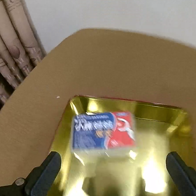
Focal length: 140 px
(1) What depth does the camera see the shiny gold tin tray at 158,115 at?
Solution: ~19.8 cm
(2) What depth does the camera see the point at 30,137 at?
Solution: ~23.1 cm
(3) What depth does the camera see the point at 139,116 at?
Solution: ~21.3 cm
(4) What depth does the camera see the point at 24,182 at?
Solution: ~6.3 cm
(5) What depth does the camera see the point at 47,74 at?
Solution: ~34.4 cm
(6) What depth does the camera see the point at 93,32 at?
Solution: ~47.3 cm
